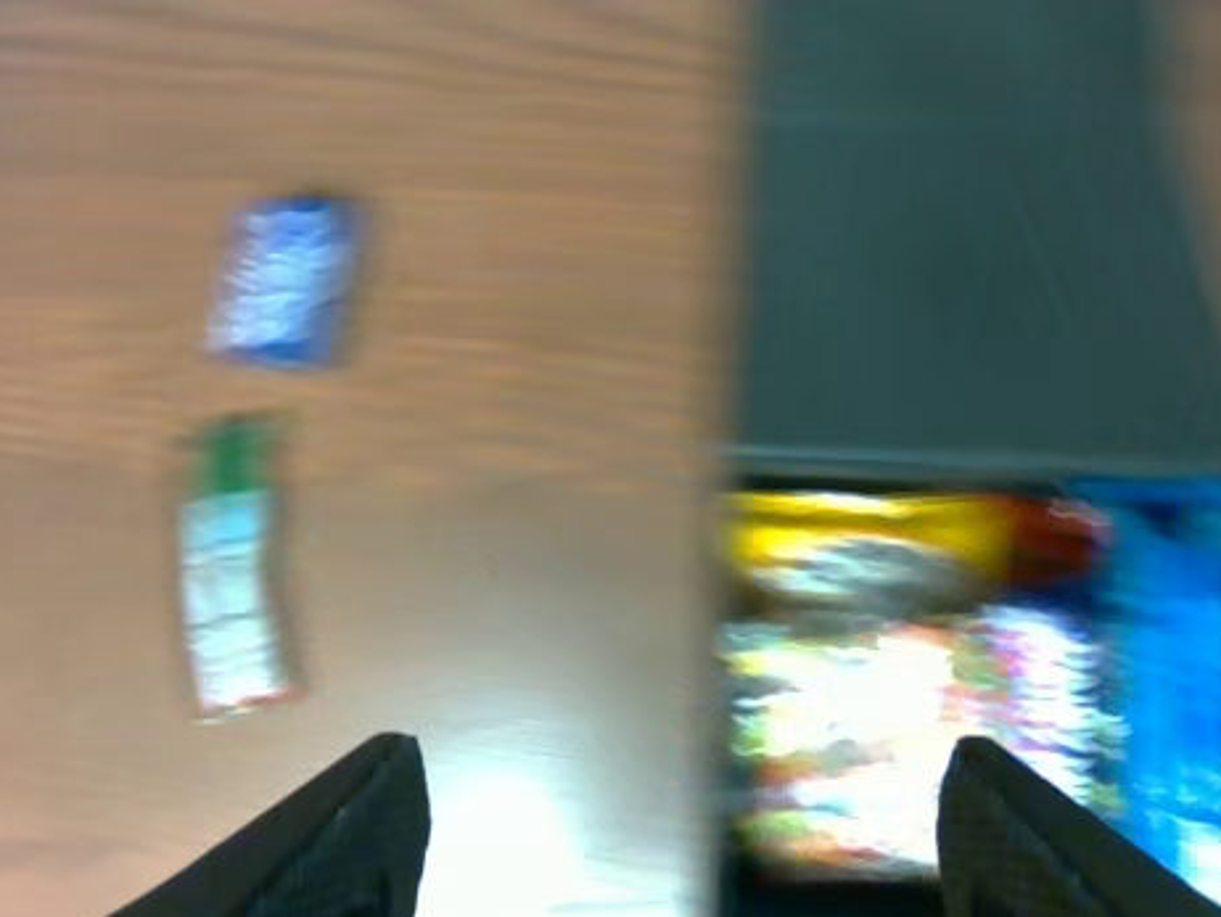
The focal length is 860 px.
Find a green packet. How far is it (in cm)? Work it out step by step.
Pixel: (231, 630)
Endpoints: (221, 419), (242, 712)
Size in pixels = sqrt((242 - 221)**2 + (712 - 419)**2) = 294 px
Physical size ~ 14.3 cm
Depth = focal length * physical size / size in pixels = 860 * 14.3 / 294 = 41.8 cm
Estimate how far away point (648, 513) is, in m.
0.398
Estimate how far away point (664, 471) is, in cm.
39.8
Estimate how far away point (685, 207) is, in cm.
40.6
